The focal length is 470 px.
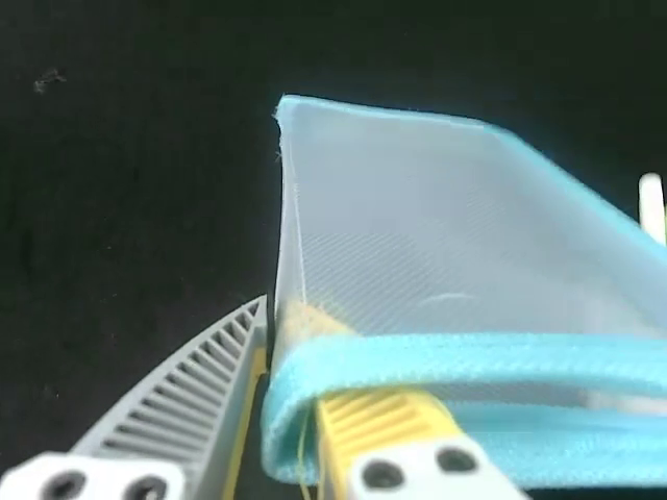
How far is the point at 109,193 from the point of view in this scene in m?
0.279

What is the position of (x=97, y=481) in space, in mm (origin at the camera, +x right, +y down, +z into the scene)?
(-32, 34, 68)

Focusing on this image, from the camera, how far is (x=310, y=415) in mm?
96

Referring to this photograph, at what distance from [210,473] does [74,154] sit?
25.8 cm

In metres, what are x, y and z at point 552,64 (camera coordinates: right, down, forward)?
(0.151, -0.118, 0.311)

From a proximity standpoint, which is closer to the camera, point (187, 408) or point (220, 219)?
point (187, 408)

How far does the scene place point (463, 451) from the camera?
0.076 meters

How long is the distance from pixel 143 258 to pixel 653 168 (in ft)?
1.026

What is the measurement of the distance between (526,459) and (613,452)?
0.022m

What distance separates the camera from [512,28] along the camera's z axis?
317 millimetres

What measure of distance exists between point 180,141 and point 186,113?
0.019 meters

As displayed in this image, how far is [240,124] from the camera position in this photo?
293mm

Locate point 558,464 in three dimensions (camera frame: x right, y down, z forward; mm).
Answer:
(55, 52, 111)

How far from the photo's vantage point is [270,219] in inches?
10.88

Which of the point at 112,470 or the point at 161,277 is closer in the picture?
the point at 112,470

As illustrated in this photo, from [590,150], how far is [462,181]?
0.112m

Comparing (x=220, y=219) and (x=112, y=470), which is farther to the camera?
(x=220, y=219)

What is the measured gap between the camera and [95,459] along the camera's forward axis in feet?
0.238

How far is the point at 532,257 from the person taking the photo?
8.45 inches

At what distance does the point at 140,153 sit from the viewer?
11.26 inches

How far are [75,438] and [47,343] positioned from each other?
0.052 metres
